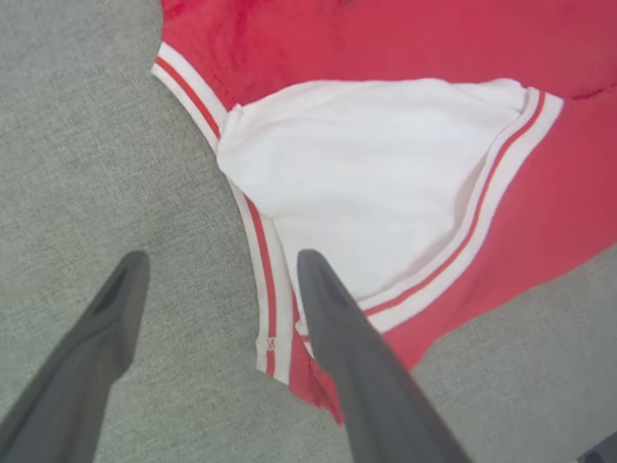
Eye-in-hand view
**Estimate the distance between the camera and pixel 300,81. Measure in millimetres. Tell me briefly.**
185mm.

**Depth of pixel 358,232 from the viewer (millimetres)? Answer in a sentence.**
The depth is 176mm.

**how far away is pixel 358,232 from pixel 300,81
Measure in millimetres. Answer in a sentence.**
It's about 79mm.

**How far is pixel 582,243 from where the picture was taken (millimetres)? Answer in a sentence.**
Its depth is about 215mm.

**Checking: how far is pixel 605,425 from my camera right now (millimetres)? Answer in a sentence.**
That's 241mm.

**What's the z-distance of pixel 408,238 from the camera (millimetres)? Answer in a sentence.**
The camera is 180mm from pixel 408,238.

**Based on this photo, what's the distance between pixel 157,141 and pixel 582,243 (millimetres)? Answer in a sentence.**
That's roughly 220mm.

